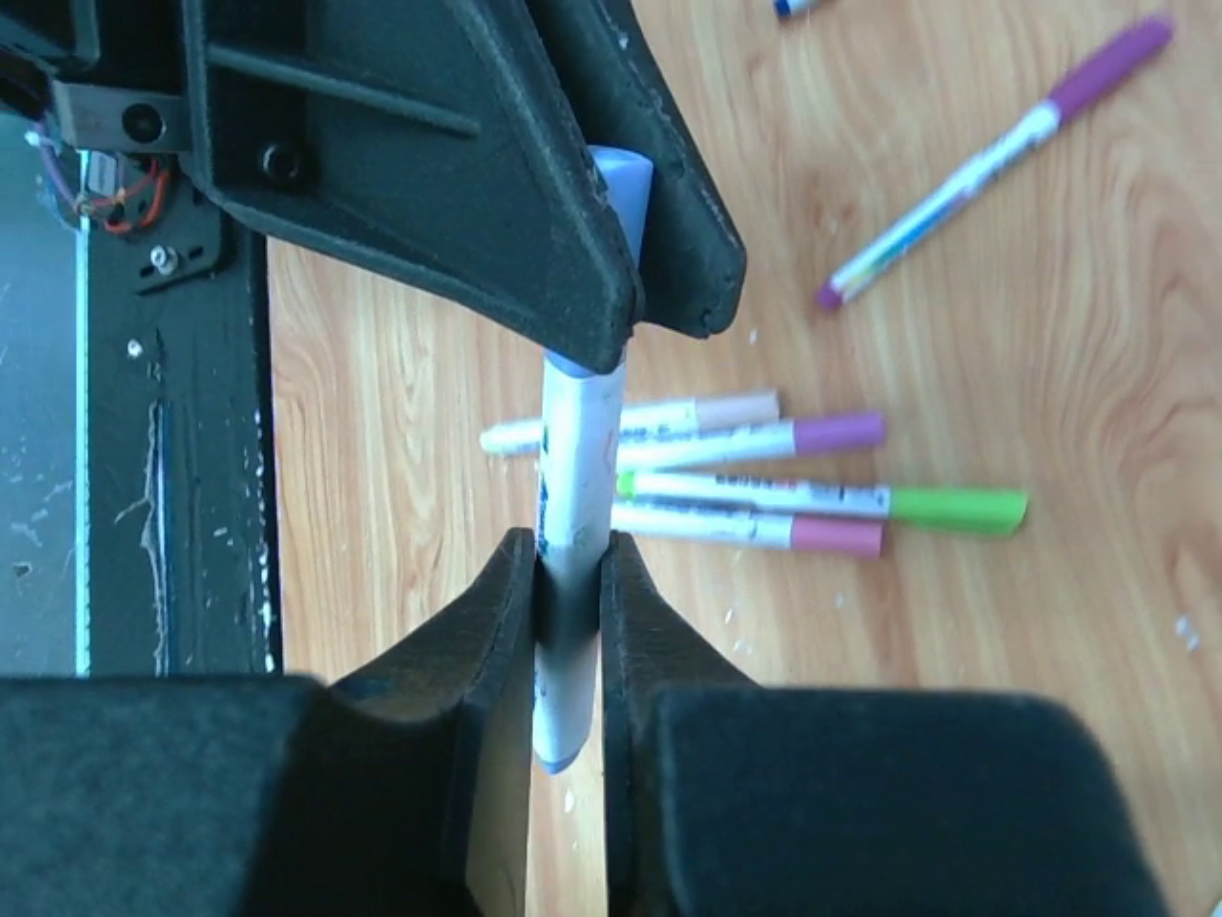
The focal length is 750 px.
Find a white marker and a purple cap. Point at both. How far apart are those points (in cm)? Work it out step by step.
White marker: pixel (684, 415), depth ≈ 28.4 cm
Purple cap: pixel (846, 430), depth ≈ 26.2 cm
Gap across the image ≈ 5.5 cm
Depth gap = 28.4 - 26.2 = 2.2 cm
Straight-line distance = sqrt(gap across the image^2 + depth gap^2) = sqrt(5.5^2 + 2.2^2) = 5.9 cm
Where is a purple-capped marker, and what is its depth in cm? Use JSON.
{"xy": [1142, 39], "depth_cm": 24.5}
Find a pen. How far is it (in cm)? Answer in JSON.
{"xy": [978, 511], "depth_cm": 24.4}
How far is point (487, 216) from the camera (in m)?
0.098
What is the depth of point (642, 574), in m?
0.119
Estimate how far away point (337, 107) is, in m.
0.112
